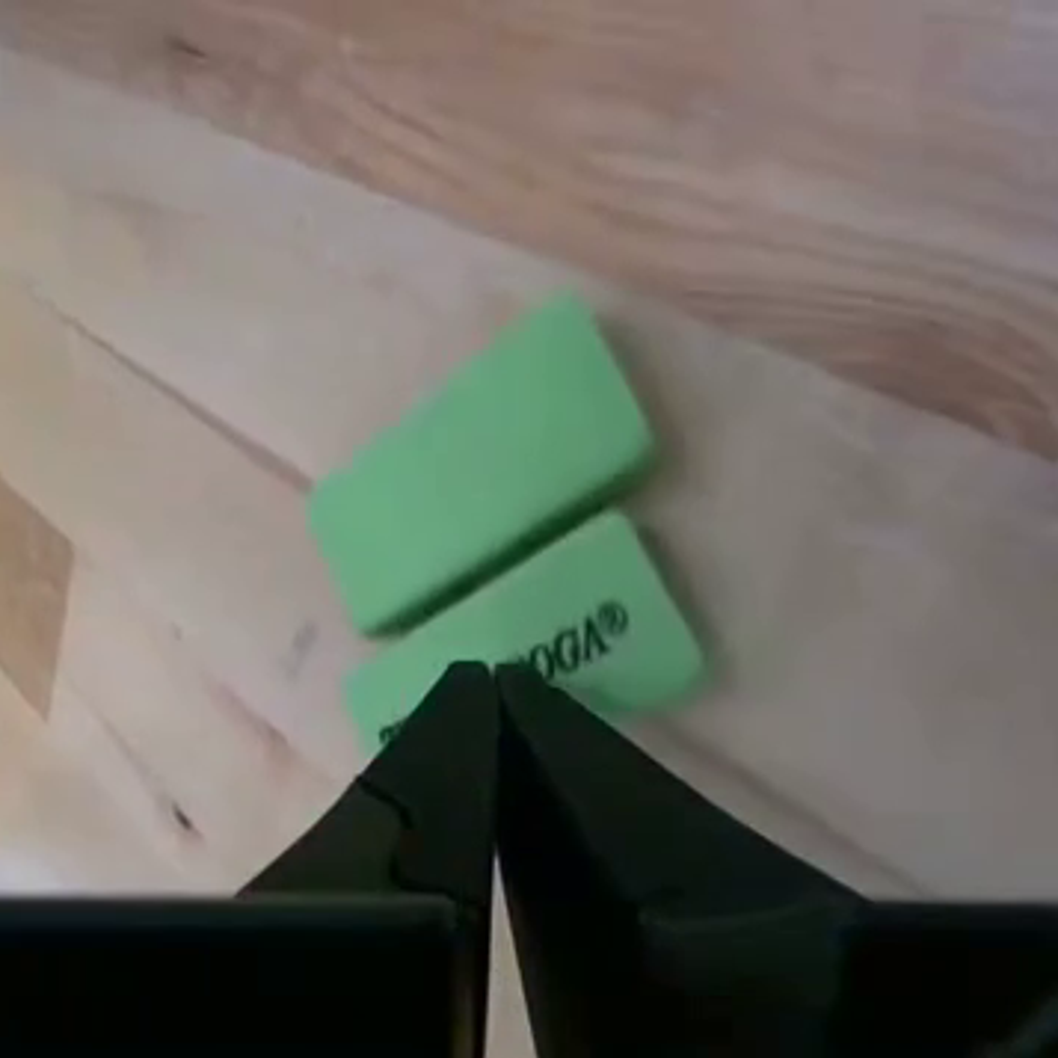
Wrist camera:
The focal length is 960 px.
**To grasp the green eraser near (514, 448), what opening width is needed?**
2.2 centimetres

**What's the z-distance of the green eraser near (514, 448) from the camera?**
11.2 centimetres

